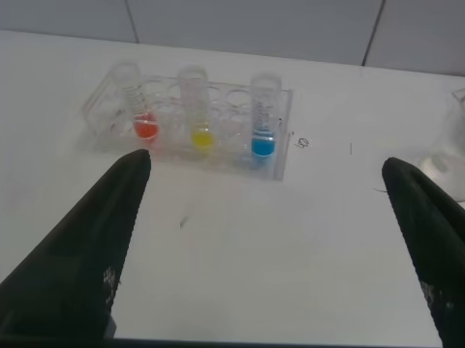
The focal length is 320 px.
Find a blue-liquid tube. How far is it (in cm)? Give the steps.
Location: (260, 109)
Opposite edges: (252, 115), (279, 115)
Apparent size = 279 - 252 = 27 px
Physical size ≈ 2.8 cm
Distance from the camera = focal length · physical size / apparent size = 320 · 2.8 / 27 = 33.2 cm
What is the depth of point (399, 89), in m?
0.478
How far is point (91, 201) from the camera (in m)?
0.091
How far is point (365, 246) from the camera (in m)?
0.330
